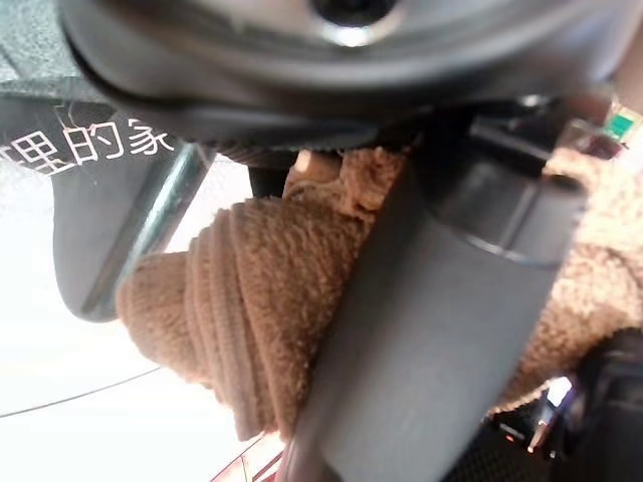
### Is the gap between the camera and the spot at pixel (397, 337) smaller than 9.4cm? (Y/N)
Y

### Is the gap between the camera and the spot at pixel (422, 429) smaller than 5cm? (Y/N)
N

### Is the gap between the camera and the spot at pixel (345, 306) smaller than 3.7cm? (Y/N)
N

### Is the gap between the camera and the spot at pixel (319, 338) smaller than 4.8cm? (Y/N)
N

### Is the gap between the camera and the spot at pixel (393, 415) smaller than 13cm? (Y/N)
Y

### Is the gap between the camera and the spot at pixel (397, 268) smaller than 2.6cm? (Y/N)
N

